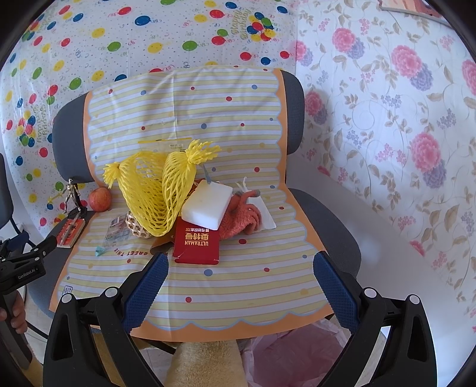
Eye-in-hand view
the red Ultraman box at (197, 244) aperture needed: 3.2 inches
depth of the red Ultraman box at (197, 244): 12.1 inches
camera range to the white foam block at (207, 207): 12.4 inches
Euclidean distance the white foam block at (207, 207) to the orange cloth at (241, 220): 2.7 inches
